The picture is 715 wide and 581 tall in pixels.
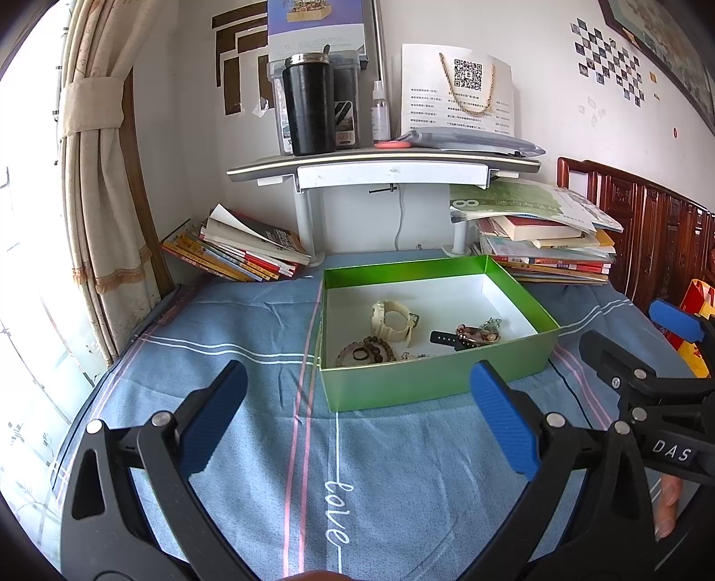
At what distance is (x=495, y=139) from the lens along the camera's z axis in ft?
1.136

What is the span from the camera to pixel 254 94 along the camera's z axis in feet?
1.585

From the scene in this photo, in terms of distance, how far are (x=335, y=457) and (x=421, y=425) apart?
95 mm

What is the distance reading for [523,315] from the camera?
0.336m

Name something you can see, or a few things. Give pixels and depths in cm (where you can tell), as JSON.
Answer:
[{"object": "red bead bracelet", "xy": [476, 334]}, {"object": "green box", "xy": [420, 389], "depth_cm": 26.9}, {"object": "cream watch", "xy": [393, 318], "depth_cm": 40.9}, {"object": "brown bead bracelet", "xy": [364, 353]}]

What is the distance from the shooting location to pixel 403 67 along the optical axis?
384mm

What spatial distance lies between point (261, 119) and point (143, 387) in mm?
580

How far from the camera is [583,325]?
341 mm

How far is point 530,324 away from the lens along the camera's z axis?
0.319 meters

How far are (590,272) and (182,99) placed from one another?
3.347ft

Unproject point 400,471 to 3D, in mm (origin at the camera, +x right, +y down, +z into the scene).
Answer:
(41, 176, 213)

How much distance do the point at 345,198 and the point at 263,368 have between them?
430 mm

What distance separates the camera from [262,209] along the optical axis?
2.036ft

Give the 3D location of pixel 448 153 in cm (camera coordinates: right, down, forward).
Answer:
(11.7, -16.7, 31.3)

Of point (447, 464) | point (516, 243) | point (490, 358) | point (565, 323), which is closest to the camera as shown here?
point (447, 464)

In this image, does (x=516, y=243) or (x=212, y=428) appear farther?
(x=516, y=243)

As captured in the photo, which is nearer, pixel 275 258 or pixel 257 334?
pixel 257 334

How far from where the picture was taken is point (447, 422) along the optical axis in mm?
256
